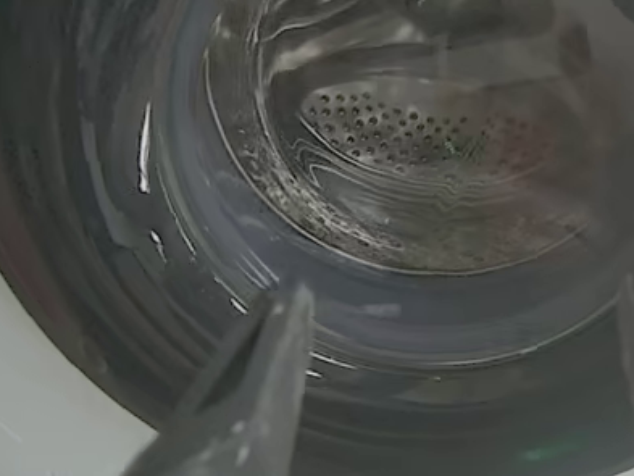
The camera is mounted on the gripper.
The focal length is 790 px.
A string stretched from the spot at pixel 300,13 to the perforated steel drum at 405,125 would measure 9 cm.
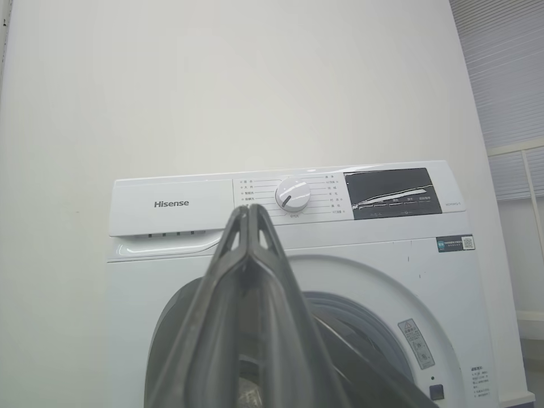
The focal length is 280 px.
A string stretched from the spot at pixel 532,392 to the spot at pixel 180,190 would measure 165 cm.
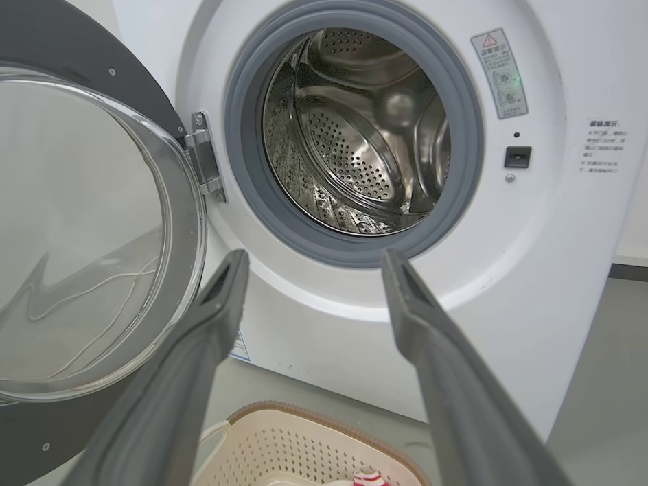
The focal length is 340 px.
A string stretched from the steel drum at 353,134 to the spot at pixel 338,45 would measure 19 cm.
